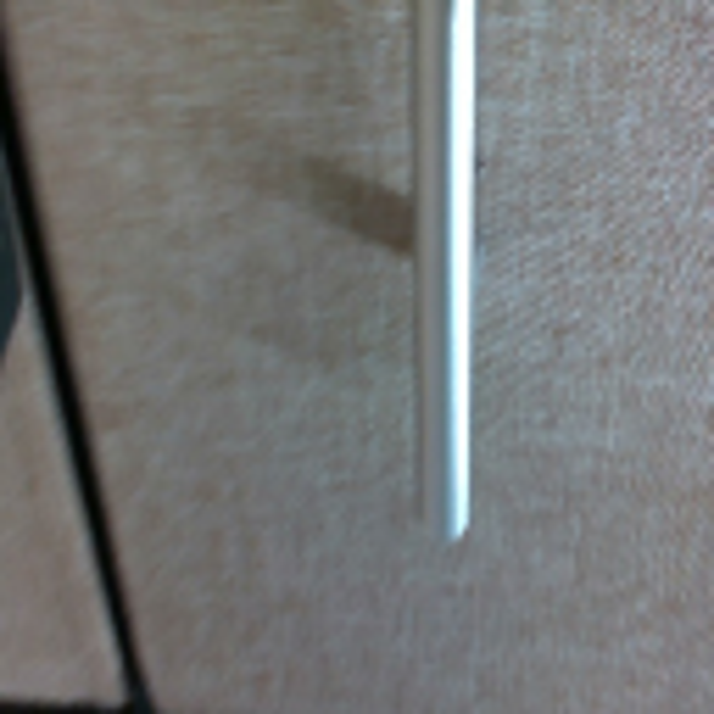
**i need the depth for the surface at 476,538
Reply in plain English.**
Close to 19 cm.

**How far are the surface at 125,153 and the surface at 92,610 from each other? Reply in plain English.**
About 12 cm, straight-line.

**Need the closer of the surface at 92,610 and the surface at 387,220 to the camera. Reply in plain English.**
The surface at 387,220, I think.

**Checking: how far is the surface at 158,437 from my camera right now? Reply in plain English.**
The depth is 19 cm.

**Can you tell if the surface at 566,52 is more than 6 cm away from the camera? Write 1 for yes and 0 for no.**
1

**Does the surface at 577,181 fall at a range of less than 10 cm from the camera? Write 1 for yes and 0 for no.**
0

